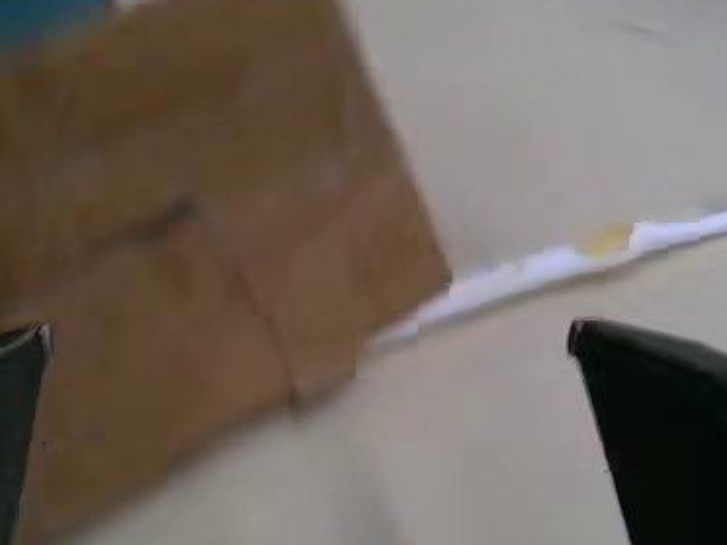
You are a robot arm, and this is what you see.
**Question:** what depth is the white toothbrush at [604, 249] at
Tell me briefly.
**Answer:** Somewhere near 24.6 cm.

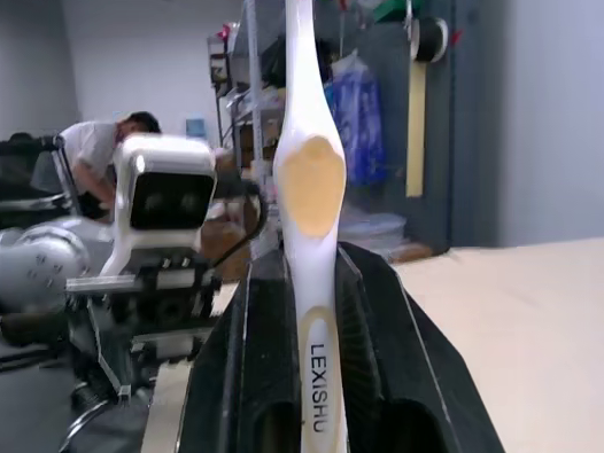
**Question:** what depth is the toothbrush handle at [308, 181] at
Tell me briefly.
**Answer:** Somewhere near 8.9 cm.

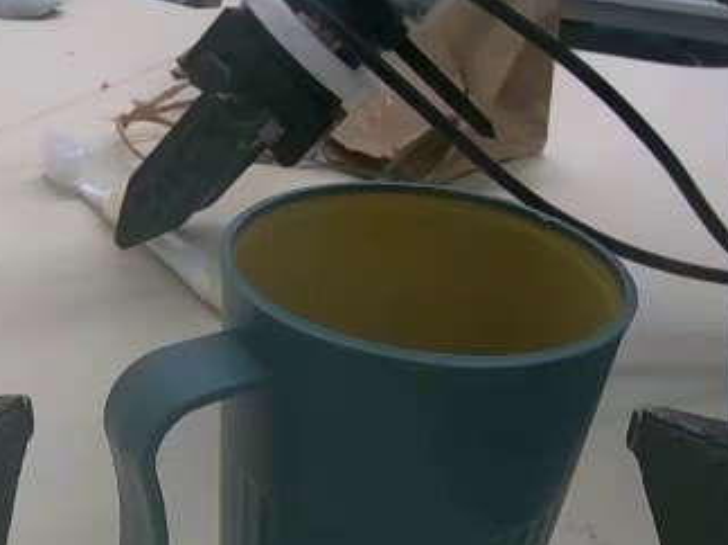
**Question:** what depth is the mug at [420, 444] at
Tell me briefly.
**Answer:** Somewhere near 15.4 cm.

